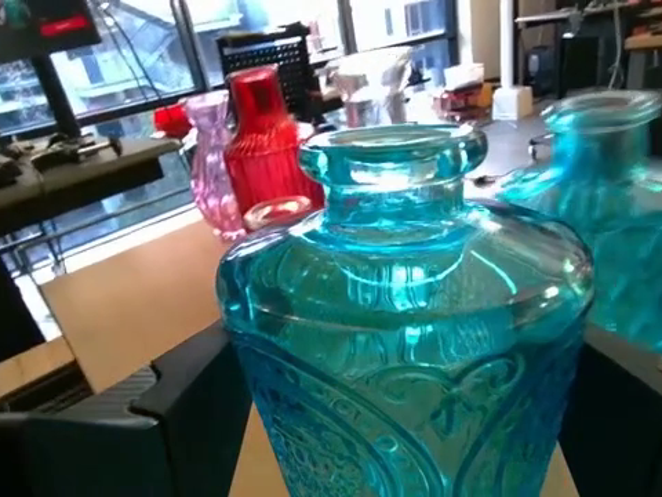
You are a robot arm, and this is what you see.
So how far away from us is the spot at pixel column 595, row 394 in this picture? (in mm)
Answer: About 76 millimetres.
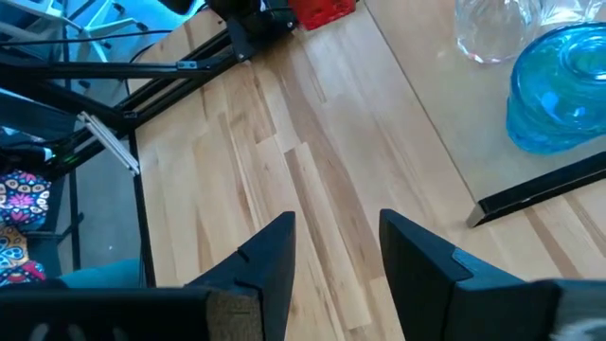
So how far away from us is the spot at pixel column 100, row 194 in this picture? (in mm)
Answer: About 1985 millimetres.
